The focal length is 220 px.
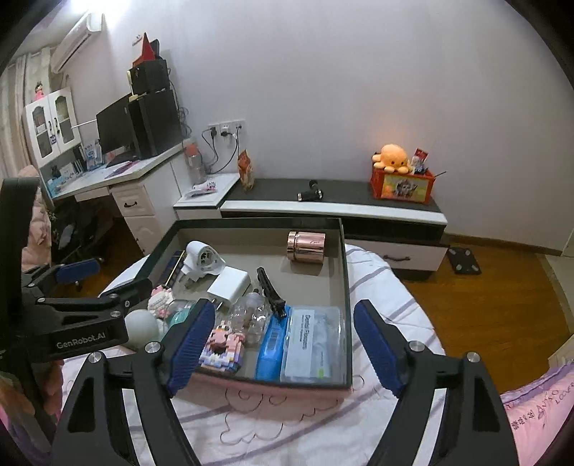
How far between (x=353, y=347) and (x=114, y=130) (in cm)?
179.6

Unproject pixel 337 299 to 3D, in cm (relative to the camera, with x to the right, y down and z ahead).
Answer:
(6.8, 6.7, 26.6)

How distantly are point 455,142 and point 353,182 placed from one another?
28.30 inches

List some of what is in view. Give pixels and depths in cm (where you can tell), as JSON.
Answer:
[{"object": "shallow dark-rimmed tray", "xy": [344, 287], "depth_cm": 23.5}, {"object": "clear plastic box", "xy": [314, 344]}, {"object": "copper metal jar", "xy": [306, 246], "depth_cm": 30.3}]

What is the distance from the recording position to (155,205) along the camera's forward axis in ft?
3.28

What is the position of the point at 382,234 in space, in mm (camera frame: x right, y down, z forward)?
(495, -53, 1018)

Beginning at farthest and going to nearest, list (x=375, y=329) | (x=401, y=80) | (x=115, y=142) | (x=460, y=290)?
(x=115, y=142) > (x=460, y=290) > (x=401, y=80) > (x=375, y=329)

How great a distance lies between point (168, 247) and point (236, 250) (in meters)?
0.12

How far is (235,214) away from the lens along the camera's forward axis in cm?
111.0

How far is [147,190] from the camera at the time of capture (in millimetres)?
929

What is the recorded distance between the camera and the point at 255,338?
0.738 feet

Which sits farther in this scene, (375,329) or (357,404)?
(357,404)

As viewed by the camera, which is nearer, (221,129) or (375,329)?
(375,329)

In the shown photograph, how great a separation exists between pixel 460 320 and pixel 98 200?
323.1 cm

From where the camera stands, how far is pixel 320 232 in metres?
0.32

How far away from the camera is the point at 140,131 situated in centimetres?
90.1

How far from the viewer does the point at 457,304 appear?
3.042ft

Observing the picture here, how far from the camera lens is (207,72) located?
3.073 feet
